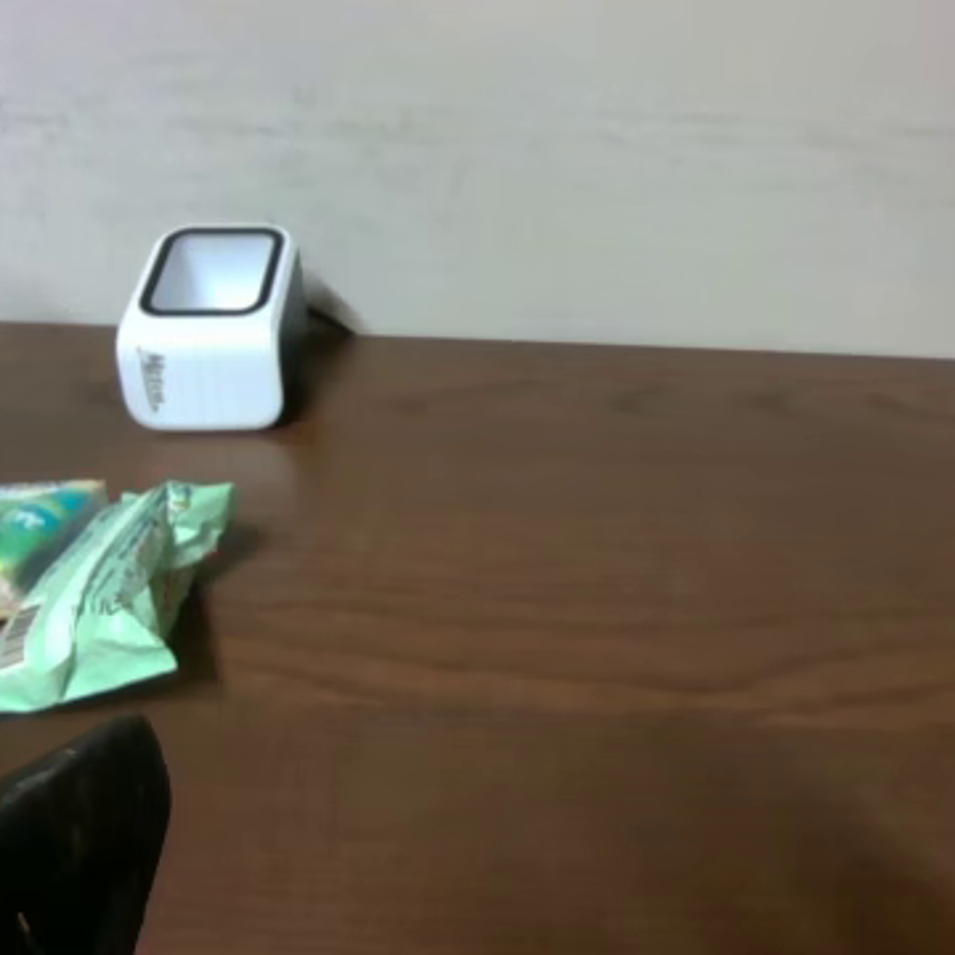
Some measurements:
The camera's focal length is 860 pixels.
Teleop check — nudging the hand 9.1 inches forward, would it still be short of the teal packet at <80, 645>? no
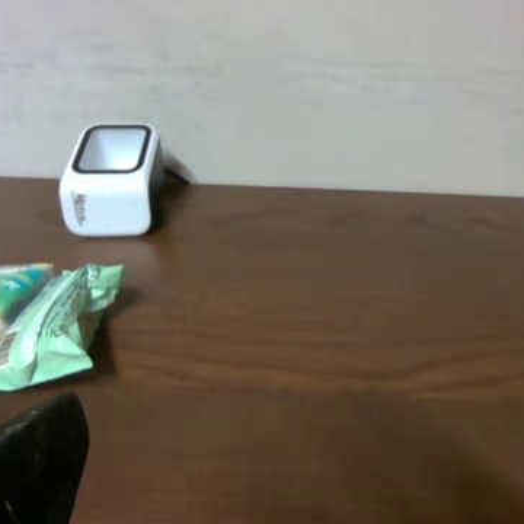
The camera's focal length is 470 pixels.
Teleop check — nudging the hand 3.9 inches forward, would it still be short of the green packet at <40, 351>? yes
